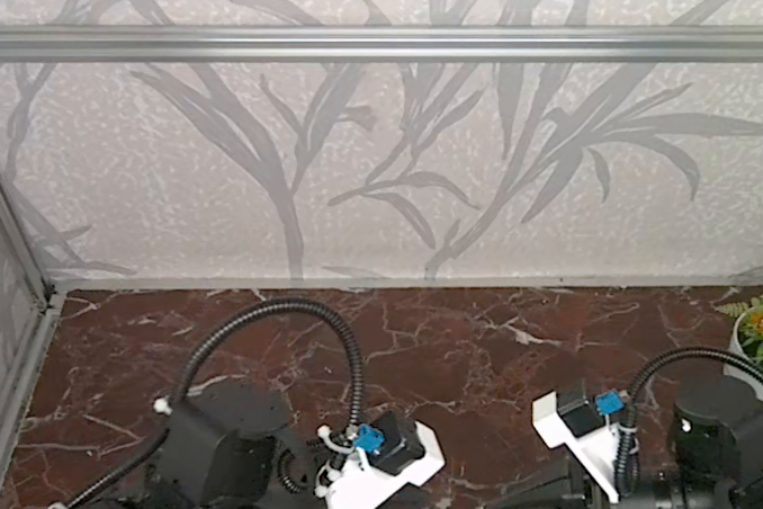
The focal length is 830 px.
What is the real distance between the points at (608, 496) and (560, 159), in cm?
63.2
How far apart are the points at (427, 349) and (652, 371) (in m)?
0.564
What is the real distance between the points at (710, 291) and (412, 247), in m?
0.449
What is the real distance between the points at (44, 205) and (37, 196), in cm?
1.6
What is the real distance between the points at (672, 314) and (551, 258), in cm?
19.5
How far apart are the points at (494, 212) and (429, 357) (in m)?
0.231
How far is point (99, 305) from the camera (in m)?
1.228
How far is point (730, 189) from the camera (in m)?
1.168
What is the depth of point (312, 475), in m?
0.616
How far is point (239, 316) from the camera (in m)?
0.489
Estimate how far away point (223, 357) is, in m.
1.161
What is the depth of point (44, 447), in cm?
106.3
